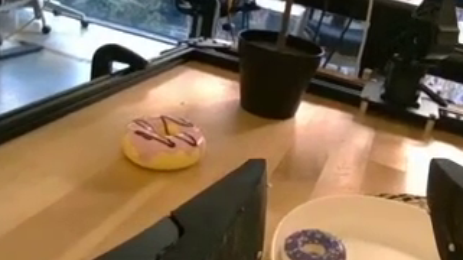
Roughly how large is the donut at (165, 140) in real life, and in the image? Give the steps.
Real size ≈ 7.4 cm
Opposite edges: (123, 143), (204, 143)
Apparent size = 204 - 123 = 81 px
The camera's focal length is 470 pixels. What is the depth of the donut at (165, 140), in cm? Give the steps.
Distance from the camera = focal length * real size / apparent size = 470 * 7.4 / 81 = 42.9 cm
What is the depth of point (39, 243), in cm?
31.0
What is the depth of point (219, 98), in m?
0.630
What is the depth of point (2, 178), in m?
0.368
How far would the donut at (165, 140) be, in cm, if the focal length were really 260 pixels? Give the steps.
Distance from the camera = focal length * real size / apparent size = 260 * 7.4 / 81 = 23.8 cm
